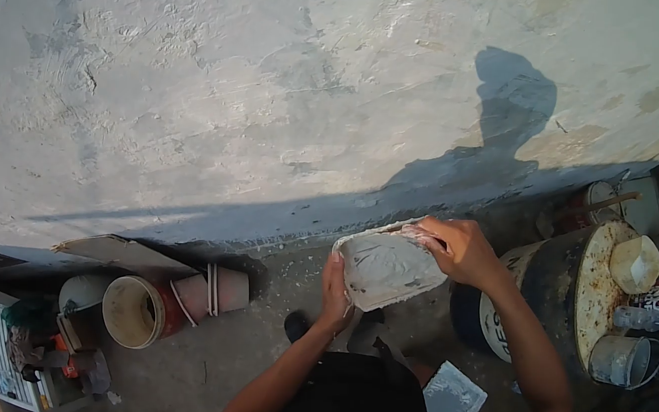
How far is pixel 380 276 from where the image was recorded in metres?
0.480

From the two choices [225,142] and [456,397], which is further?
[456,397]

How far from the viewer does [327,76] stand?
396 mm

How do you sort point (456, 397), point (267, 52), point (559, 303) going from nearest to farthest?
point (267, 52) < point (559, 303) < point (456, 397)

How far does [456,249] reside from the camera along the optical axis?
35.7 centimetres

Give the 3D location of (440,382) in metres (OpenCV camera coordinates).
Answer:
(0.400, 0.644, 0.932)

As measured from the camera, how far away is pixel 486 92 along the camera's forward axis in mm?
471

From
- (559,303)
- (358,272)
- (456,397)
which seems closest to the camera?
(358,272)

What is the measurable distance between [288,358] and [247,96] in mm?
374

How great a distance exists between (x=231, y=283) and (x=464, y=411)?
112.4 centimetres

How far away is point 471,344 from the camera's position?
4.657ft

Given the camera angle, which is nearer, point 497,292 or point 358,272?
point 497,292

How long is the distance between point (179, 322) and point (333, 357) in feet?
3.727

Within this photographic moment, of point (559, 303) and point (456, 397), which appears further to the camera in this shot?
point (456, 397)

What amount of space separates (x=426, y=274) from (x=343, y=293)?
0.544ft

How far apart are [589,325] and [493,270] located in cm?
66.7

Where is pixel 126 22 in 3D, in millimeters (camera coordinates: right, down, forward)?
(-209, -189, 220)

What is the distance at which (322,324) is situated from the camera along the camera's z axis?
1.381 feet

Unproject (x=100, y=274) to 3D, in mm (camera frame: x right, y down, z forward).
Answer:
(-1187, 334, 1224)

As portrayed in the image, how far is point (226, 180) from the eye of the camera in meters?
0.656

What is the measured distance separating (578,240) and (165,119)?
1.121 metres

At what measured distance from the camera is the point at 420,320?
1.461 m

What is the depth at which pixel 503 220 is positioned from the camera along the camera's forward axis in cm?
161.1
